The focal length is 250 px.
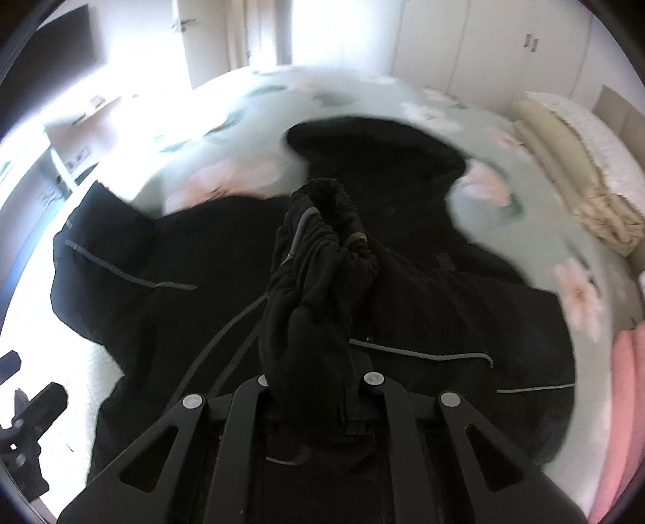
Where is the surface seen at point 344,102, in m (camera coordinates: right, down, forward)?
(0.073, -0.492, 0.623)

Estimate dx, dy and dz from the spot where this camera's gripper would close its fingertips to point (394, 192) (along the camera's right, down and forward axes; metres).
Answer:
(0.107, -0.143, 0.206)

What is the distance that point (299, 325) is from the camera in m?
0.08

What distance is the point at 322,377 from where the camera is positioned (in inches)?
2.88

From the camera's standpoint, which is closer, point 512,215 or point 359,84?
point 512,215

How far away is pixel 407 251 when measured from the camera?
11.49 inches

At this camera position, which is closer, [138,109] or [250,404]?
[250,404]

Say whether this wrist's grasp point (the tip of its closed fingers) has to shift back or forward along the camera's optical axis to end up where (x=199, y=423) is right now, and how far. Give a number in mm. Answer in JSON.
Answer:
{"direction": "back", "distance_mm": 73}

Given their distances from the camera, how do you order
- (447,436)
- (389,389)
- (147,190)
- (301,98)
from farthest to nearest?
1. (301,98)
2. (147,190)
3. (389,389)
4. (447,436)

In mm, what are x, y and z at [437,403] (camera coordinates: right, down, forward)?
(38, 44, 64)

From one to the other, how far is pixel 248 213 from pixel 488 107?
179.0 centimetres

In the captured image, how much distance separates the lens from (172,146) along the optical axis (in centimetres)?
48.8

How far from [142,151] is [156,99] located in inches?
59.19

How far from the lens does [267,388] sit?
0.08 metres

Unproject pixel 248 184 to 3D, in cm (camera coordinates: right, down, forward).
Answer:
(-12.6, -14.2, 40.4)

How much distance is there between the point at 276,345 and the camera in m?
0.08

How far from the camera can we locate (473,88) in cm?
106.3

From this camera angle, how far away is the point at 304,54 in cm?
119.0

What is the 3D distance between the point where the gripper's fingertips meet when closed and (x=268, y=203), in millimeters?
221

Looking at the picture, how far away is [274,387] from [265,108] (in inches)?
28.35

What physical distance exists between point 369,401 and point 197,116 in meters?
0.81

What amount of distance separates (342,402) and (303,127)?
1.146ft

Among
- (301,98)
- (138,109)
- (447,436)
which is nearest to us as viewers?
(447,436)

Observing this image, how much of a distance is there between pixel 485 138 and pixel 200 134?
86.2 cm

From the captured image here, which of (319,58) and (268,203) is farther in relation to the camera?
(319,58)

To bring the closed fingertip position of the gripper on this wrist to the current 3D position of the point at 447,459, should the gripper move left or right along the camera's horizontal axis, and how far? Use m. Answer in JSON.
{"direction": "right", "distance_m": 0.034}

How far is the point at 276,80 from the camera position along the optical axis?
743 millimetres
